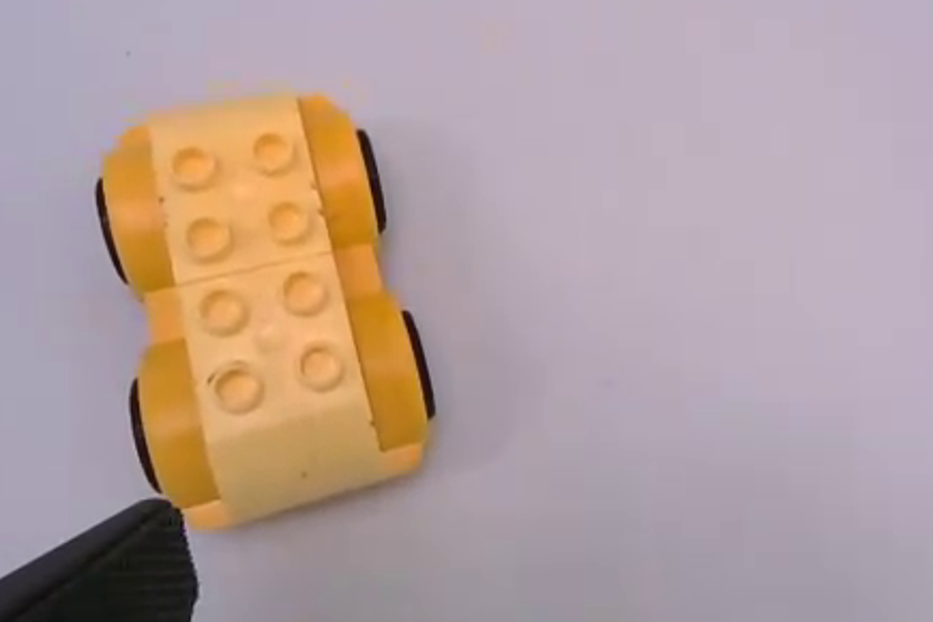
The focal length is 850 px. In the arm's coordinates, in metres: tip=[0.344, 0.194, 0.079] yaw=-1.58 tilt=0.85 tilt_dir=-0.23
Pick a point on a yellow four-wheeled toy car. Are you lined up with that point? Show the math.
Yellow four-wheeled toy car: at (267, 314)
Going straight down, the gripper lands at: (478, 553)
Gap right in the image ≈ -0.049 m
Gap up in the image ≈ 0.046 m
Image right, in the arm's axes = (cos(yaw), sin(yaw)) = (cos(-1.58), sin(-1.58)) = (-0.009, -1.000)
Image up, in the arm's axes = (-sin(yaw), cos(yaw)) = (1.000, -0.009)
Move = gap right × image right + gap up × image up = -0.049 × (-0.009, -1.000) + 0.046 × (1.000, -0.009) = (0.046, 0.049) m
Goal = tip + move = (0.344, 0.194) + (0.046, 0.049) = (0.390, 0.243) m
Distance to move = √(0.046² + 0.049²) = 0.067 m
Lined up (within 0.02 m)? 0.067 ≥ 0.02, so no
